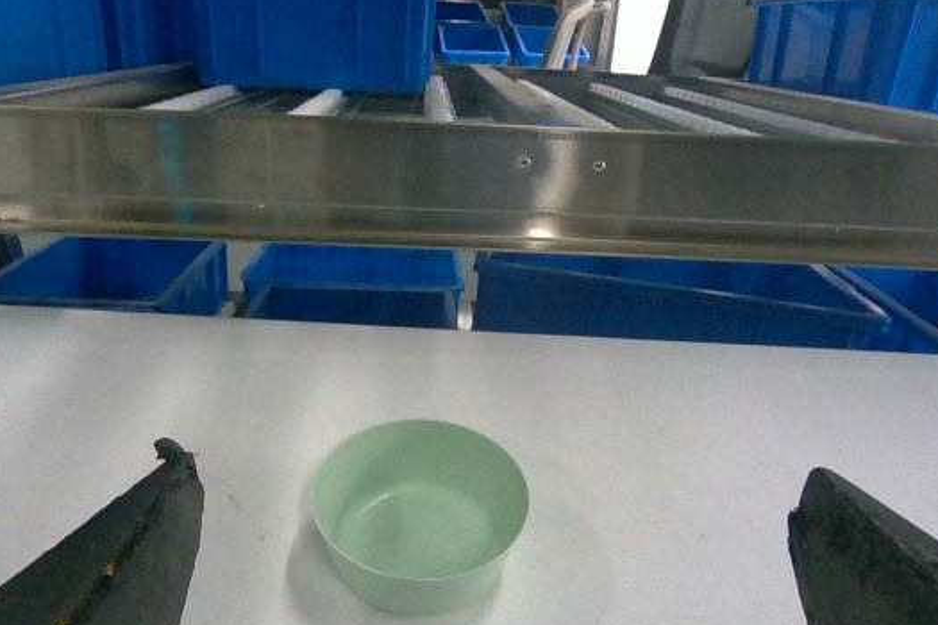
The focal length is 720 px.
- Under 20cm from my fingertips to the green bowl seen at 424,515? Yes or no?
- no
